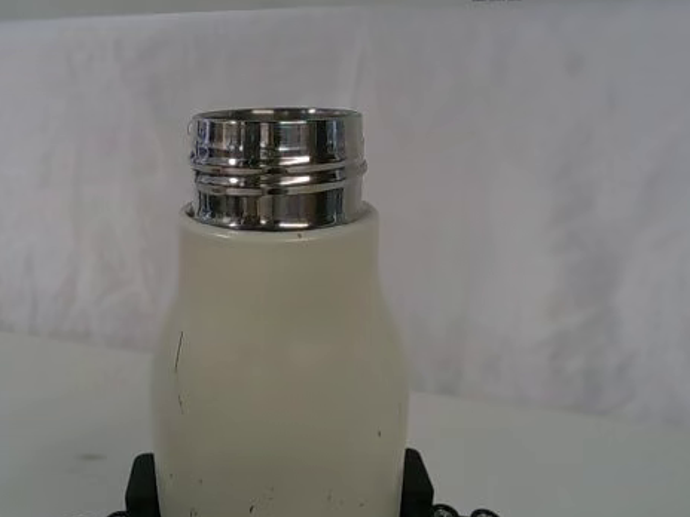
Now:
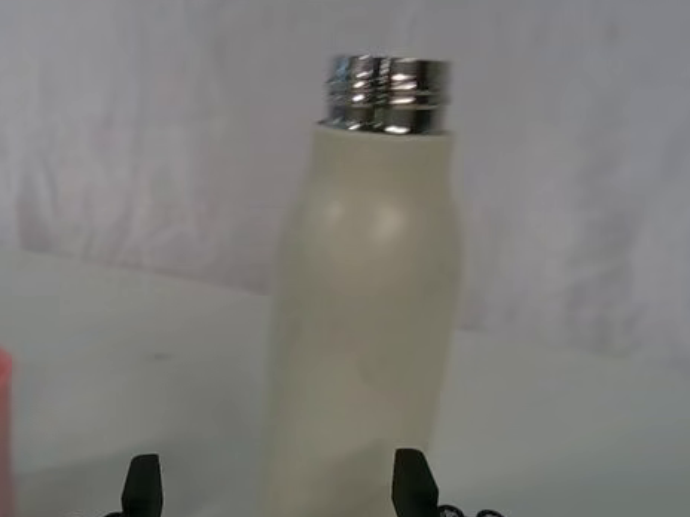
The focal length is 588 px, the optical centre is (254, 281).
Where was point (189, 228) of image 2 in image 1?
[138, 291]
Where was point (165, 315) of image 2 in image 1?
[105, 397]
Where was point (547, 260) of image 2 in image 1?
[526, 311]
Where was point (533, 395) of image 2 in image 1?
[520, 478]
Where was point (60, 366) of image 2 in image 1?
out of view
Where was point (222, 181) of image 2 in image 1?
[169, 240]
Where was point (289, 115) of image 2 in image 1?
hidden
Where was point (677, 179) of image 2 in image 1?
[658, 218]
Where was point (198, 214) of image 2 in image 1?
[146, 276]
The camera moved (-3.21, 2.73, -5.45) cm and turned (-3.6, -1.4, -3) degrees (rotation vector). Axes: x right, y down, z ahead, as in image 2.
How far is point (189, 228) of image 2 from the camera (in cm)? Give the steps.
Same point in image 1: (138, 291)
Lens distortion: small
Without the rotation = (138, 291) rotated by (3.6, 1.4, 3) degrees = (153, 248)
Disparity in x = 153 − 189 = -36 px
Pixels from centre = 153 − 254 = -101 px
Depth = (focal length × move right − pixels from centre × move ahead) / disparity = (588 × (-3.21) − (-101) × (-5.45)) / (-36) = (-1887.48 − 550.45) / (-36) = -2437.93 / (-36) = 67.7 cm
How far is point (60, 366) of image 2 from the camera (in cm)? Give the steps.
Same point in image 1: out of view, so can't triangulate
Estimated depth ≈ 44.2 cm
